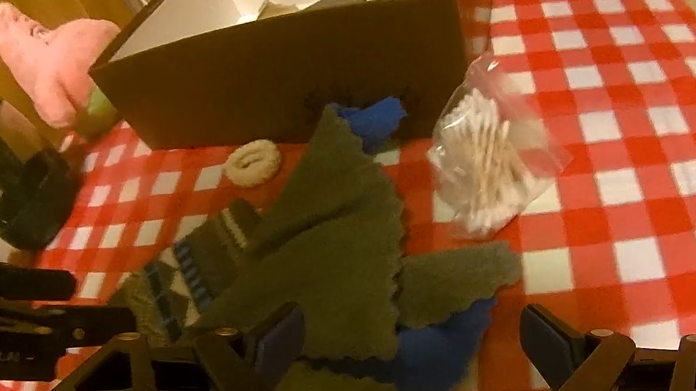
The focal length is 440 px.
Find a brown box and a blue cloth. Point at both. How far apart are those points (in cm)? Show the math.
Brown box: at (193, 73), depth ≈ 29.9 cm
Blue cloth: at (376, 123), depth ≈ 29.3 cm
Gap in the image plane ≈ 15.2 cm
Depth gap = 29.9 − 29.3 = 0.6 cm
Distance = √(gap in the image plane² + depth gap²) = √(15.2² + 0.6²) = 15.2 cm
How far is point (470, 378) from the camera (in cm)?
21.4
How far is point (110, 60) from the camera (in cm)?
33.6
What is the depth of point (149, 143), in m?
0.393
